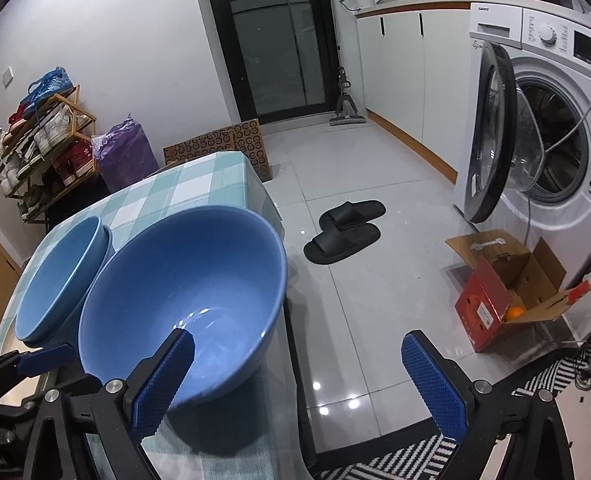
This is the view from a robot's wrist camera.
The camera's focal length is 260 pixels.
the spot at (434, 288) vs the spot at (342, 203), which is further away the spot at (342, 203)
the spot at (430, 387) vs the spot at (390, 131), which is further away the spot at (390, 131)
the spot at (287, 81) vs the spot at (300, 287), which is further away the spot at (287, 81)
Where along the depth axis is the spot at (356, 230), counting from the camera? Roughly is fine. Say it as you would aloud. nine hundred three millimetres
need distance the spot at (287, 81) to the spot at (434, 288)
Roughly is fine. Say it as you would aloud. one thousand six hundred sixty-eight millimetres
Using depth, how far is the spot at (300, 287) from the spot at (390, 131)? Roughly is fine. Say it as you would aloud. one thousand three hundred twenty-six millimetres
